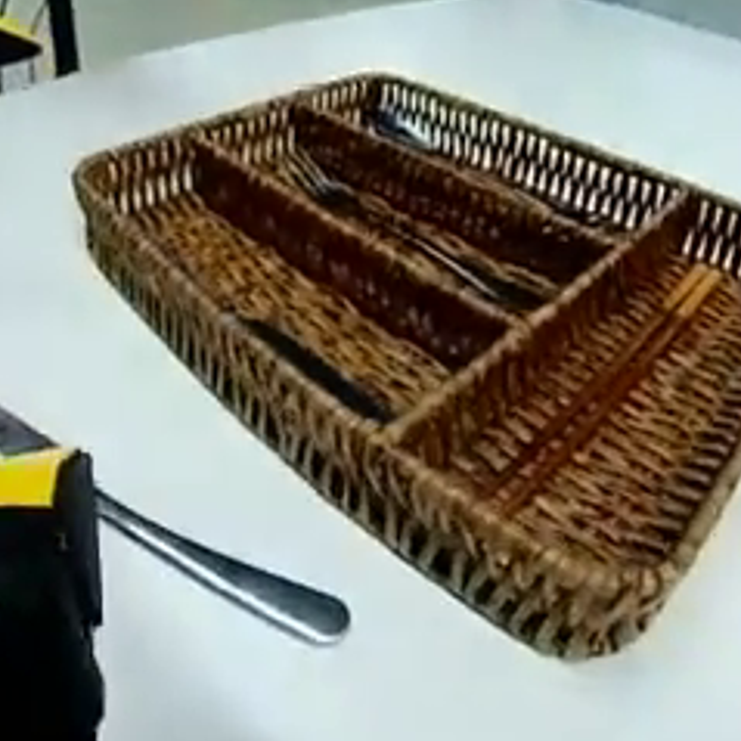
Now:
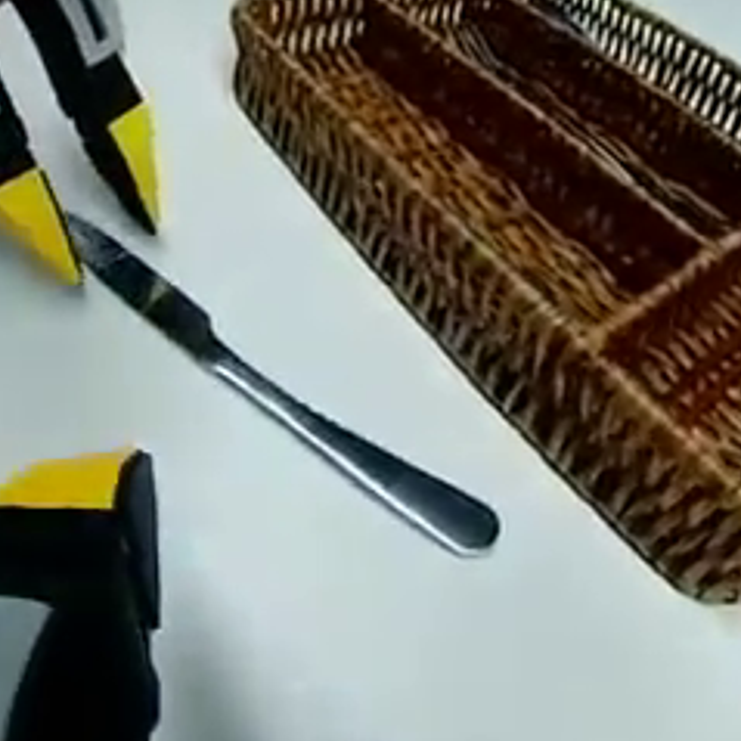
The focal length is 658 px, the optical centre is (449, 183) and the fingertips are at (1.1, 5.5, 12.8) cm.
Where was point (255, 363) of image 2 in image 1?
[113, 494]
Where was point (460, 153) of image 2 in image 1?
[294, 277]
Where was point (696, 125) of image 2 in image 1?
[518, 205]
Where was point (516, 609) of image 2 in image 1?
[376, 686]
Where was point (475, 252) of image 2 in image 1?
[278, 370]
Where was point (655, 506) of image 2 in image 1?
[487, 577]
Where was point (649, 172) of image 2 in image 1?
[483, 259]
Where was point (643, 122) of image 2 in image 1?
[469, 213]
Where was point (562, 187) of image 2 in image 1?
[383, 293]
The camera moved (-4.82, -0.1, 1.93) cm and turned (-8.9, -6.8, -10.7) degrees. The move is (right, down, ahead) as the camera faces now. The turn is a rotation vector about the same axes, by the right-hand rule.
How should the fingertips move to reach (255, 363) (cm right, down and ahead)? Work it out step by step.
Match in image 1: (113, 494)
Lens distortion: too large to triangulate
Depth by eye ≈ 21.5 cm
Right of the camera ≈ -6.7 cm
Down from the camera ≈ 6.3 cm
Offset = (right, down, depth) − fingertips = (-6.7, 6.3, 21.5) − (1.1, 5.5, 12.8) = (-7.8, 0.8, 8.7) cm
Between the fingers? no
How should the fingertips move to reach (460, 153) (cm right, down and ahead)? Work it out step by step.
Match in image 1: (294, 277)
Lens distortion: small
Without the rotation = (294, 277) rotated by (8.9, 6.8, 10.7) degrees = (370, 151)
Shift in x = 370 − 460 = -90 px
Pixels from centre = 370 − 449 = -79 px
Depth = (focal length × move right − pixels from centre × move ahead) ÷ shift = (658 × (-4.82) − (-79) × 1.93) ÷ (-90) = (-3171.56 − (-152.47)) ÷ (-90) = -3019.09 ÷ (-90) = 33.5 cm
Right of the camera = (x − centre x) × depth ÷ focal length = (460 − 449) × 33.5 ÷ 658 = 0.6 cm
Down from the camera = (y − centre y) × depth ÷ focal length = (153 − 183) × 33.5 ÷ 658 = -1.5 cm
Offset = (right, down, depth) − fingertips = (0.6, -1.5, 33.5) − (1.1, 5.5, 12.8) = (-0.5, -7.0, 20.7) cm
Between the fingers? no
